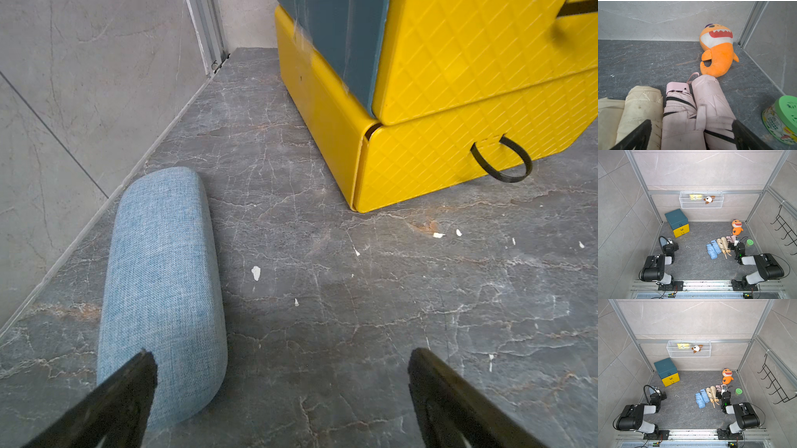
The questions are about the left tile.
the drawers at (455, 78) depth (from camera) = 12.5 cm
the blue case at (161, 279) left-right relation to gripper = left
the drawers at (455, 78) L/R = right
